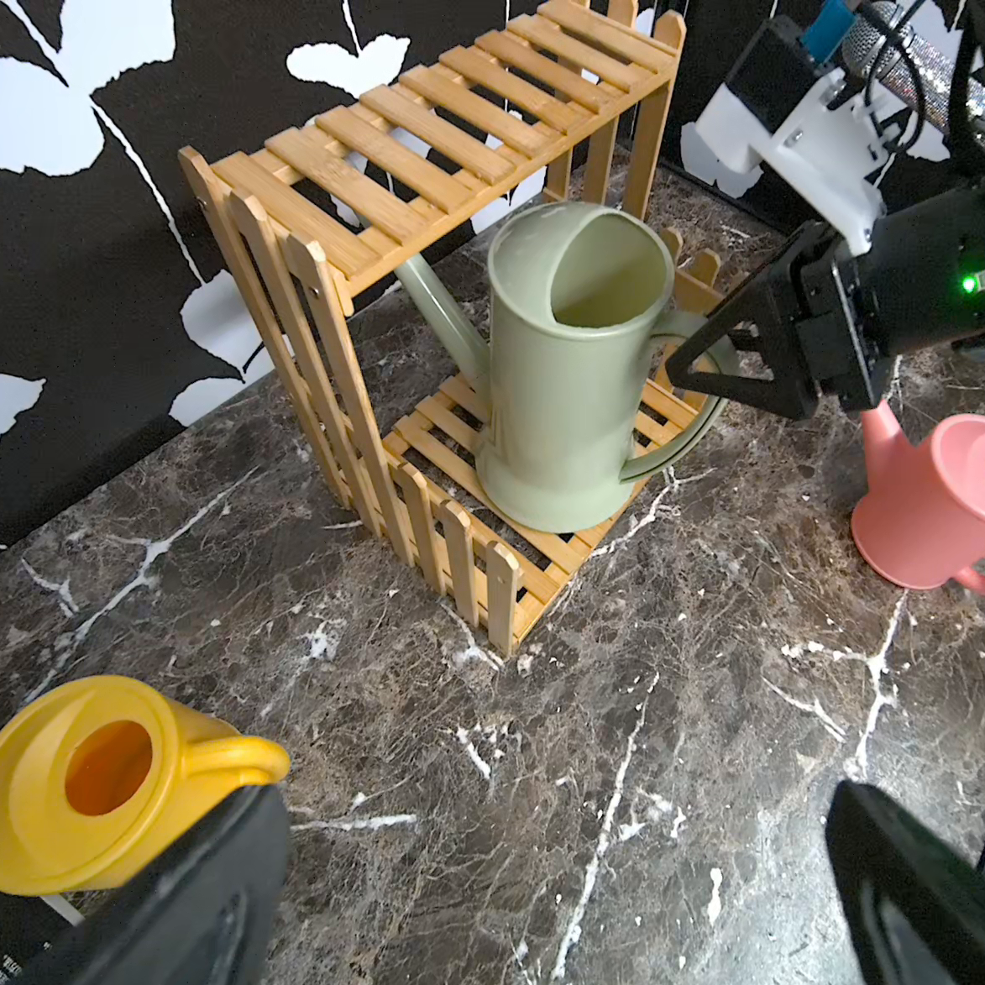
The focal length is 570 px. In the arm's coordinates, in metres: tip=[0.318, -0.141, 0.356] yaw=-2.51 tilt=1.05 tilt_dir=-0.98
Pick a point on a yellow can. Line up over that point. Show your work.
Yellow can: pixel (85, 787)
Going straight down, the gripper lands at: (523, 861)
Gap right in the picture ≈ -0.228 m
Gap up in the picture ≈ 0.028 m
Picture right, in the arm's axes = (cos(yaw), sin(yaw)) = (cos(-2.51), sin(-2.51)) = (-0.807, -0.590)
Picture up, in the arm's axes = (-sin(yaw), cos(yaw)) = (0.590, -0.807)
Move = gap right * picture right + gap up * picture up = -0.228 * (-0.807, -0.590) + 0.028 * (0.590, -0.807) = (0.201, 0.112) m
Goal = tip + move = (0.318, -0.141) + (0.201, 0.112) = (0.519, -0.029) m
Length of the move = sqrt(0.201^2 + 0.112^2) = 0.230 m
Lined up to begin with (within 0.02 m)? 0.230 >= 0.02, so no
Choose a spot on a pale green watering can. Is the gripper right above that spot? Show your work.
Pale green watering can: pixel (566, 402)
Going straight down, the gripper lands at: (523, 861)
Gap right in the picture ≈ 0.018 m
Gap up in the picture ≈ 0.225 m
Picture right, in the arm's axes = (cos(yaw), sin(yaw)) = (cos(-2.51), sin(-2.51)) = (-0.807, -0.590)
Picture up, in the arm's axes = (-sin(yaw), cos(yaw)) = (0.590, -0.807)
Move = gap right * picture right + gap up * picture up = 0.018 * (-0.807, -0.590) + 0.225 * (0.590, -0.807) = (0.118, -0.192) m
Goal = tip + move = (0.318, -0.141) + (0.118, -0.192) = (0.436, -0.333) m
Length of the move = sqrt(0.118^2 + (-0.192)^2) = 0.225 m
Lined up (within 0.02 m)? 0.225 >= 0.02, so no
